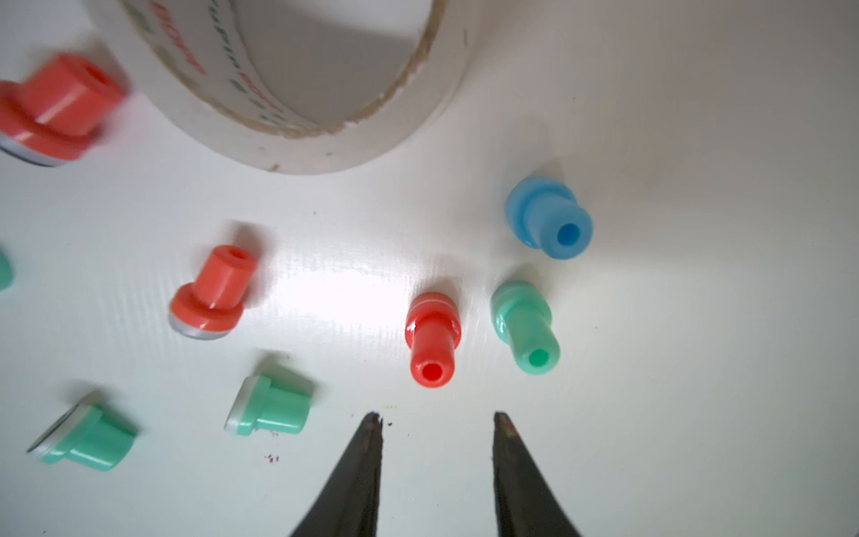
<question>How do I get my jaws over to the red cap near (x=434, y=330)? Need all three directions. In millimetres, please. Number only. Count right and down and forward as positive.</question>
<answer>(-2, -8, +39)</answer>
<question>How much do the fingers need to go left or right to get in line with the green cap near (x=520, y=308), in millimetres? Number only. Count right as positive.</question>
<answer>+36</answer>
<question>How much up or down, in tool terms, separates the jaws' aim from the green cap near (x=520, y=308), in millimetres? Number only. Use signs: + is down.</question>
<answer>-12</answer>
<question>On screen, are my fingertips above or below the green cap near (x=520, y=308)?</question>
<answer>below</answer>
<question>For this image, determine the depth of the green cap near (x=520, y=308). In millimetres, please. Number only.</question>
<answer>132</answer>
